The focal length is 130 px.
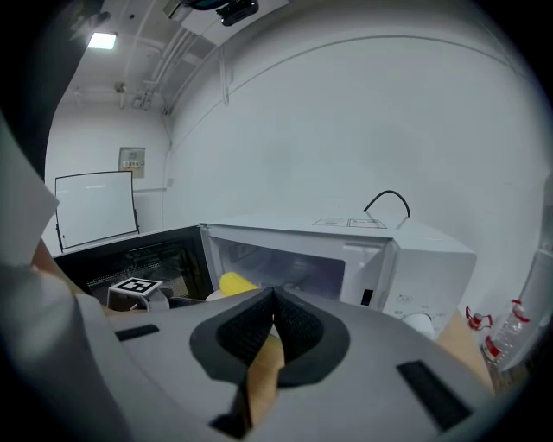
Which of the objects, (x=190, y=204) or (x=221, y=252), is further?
(x=190, y=204)

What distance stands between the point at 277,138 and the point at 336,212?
1.827ft

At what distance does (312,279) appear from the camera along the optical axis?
1.164 ft

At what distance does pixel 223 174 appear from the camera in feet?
3.38

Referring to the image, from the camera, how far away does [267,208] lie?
845mm

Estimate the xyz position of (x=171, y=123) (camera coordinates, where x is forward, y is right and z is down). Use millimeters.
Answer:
(1659, -1919, -1803)

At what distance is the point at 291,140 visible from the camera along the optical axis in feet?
2.22

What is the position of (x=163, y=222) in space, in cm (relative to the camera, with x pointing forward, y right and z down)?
(180.8, -190.4, 1.8)

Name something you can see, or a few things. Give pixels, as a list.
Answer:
- knob (420, 321)

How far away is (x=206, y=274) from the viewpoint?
268 millimetres

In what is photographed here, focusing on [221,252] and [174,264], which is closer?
[174,264]

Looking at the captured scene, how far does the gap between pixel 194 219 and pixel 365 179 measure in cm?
170.3

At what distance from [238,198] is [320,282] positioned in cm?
83.3

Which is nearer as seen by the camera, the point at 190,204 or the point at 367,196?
the point at 367,196

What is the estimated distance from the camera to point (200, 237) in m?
0.26

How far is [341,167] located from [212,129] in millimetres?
1231

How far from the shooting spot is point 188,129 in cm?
130.7

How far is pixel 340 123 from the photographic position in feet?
1.72
